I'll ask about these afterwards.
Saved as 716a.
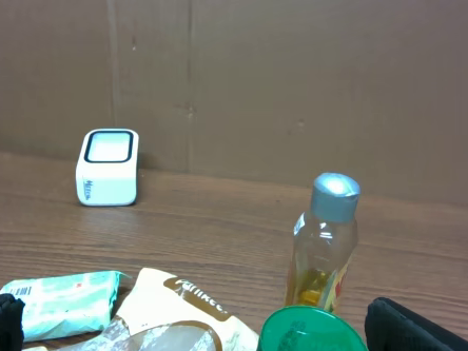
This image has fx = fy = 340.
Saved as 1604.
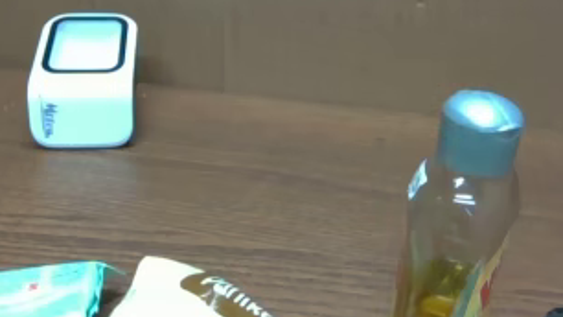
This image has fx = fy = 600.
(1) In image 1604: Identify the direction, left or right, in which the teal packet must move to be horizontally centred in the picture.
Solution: right
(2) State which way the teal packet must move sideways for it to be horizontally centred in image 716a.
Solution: right
